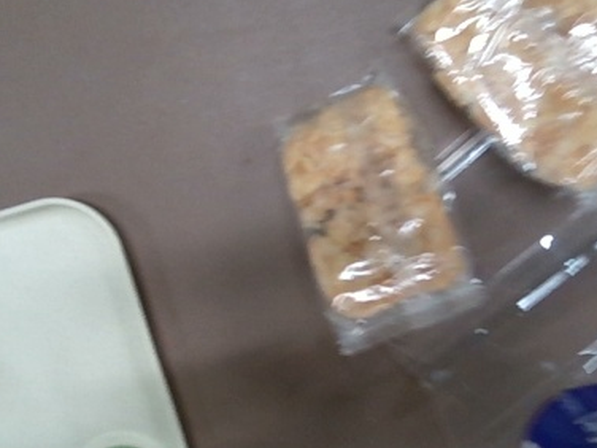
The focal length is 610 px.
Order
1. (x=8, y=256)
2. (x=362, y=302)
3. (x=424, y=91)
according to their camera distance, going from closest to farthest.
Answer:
(x=362, y=302) < (x=424, y=91) < (x=8, y=256)

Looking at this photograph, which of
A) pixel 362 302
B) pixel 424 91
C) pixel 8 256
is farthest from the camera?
pixel 8 256

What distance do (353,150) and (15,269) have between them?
19.2 centimetres

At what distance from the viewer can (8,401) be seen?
334mm

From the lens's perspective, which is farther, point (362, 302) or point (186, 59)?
point (186, 59)

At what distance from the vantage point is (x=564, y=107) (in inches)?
10.23

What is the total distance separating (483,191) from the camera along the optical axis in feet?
1.003

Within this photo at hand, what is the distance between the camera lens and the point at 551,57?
261 mm

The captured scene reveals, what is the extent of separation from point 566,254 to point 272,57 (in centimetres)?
17.6

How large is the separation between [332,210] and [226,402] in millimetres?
131

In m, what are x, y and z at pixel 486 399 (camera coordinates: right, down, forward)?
(0.100, 0.093, 0.321)

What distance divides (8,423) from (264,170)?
0.204 m

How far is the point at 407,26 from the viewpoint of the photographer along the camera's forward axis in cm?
30.0

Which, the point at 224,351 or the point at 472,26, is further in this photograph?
the point at 224,351

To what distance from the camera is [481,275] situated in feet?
1.022

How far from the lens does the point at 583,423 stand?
0.203 m

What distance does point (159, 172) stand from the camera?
1.038 ft

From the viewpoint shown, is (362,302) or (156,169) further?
(156,169)

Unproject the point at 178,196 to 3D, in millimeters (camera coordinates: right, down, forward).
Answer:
(-62, -14, 317)

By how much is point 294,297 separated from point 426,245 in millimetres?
90

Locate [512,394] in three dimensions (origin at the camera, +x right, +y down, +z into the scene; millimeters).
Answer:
(112, 90, 319)

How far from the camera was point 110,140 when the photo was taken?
0.316m

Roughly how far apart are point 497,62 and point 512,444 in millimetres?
197
